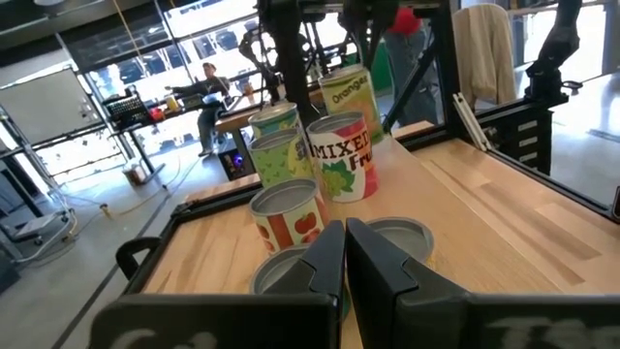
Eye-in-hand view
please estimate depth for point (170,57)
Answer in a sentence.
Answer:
It's about 4.01 metres away.
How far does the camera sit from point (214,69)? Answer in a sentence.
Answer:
Its depth is about 3.87 metres.
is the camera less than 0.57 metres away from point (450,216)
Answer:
Yes
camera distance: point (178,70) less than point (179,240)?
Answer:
No
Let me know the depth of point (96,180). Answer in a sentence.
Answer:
It's about 4.28 metres away.
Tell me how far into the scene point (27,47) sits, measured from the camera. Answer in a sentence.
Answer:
Point (27,47) sits about 3.78 metres away.
